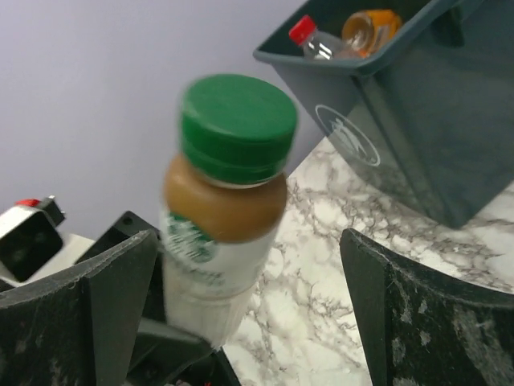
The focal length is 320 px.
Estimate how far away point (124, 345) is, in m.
0.115
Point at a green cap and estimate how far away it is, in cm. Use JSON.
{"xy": [239, 120], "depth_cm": 9.6}
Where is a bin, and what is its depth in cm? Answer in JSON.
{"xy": [416, 114], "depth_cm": 33.7}
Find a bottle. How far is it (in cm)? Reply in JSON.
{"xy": [226, 197], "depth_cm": 10.7}
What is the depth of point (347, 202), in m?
0.667
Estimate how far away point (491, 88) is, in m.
0.364
